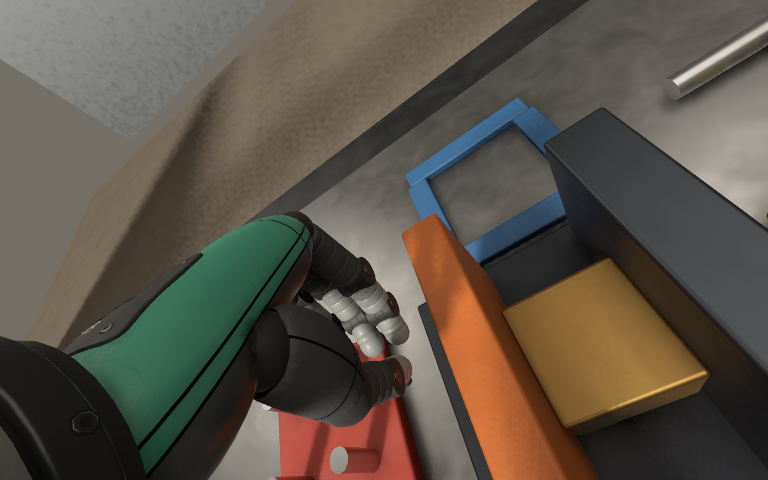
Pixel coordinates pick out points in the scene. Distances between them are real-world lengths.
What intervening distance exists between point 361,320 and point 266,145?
112.65 inches

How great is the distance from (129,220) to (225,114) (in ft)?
5.21

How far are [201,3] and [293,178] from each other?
171.02 inches

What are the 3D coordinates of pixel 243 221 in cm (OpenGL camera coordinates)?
(-96.4, 12.7, -240.2)

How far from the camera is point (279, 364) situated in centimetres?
9.2

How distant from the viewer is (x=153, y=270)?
9.370 ft

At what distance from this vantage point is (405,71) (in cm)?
215.7

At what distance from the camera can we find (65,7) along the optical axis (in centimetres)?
457.9

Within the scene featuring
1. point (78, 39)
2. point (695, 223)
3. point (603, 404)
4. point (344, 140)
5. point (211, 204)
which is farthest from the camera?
point (78, 39)

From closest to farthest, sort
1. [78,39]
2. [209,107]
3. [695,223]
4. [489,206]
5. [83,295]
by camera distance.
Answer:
[695,223] → [489,206] → [83,295] → [209,107] → [78,39]

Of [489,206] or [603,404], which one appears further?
[489,206]

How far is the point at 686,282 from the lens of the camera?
0.490 ft

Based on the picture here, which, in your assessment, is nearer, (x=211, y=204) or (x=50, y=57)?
(x=211, y=204)

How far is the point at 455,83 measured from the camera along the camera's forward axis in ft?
1.84

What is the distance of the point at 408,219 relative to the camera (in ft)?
1.57

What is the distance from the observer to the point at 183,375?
0.07 meters

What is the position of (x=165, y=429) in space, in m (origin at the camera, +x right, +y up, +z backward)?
(-0.040, -0.034, -0.064)

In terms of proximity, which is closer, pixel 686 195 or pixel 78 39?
pixel 686 195

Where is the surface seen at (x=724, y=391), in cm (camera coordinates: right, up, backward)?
(17.3, -7.7, -17.8)

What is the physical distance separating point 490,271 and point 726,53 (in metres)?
0.30

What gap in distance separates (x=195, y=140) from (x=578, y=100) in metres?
4.30

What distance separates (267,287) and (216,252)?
20mm

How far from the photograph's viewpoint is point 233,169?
292.3 cm
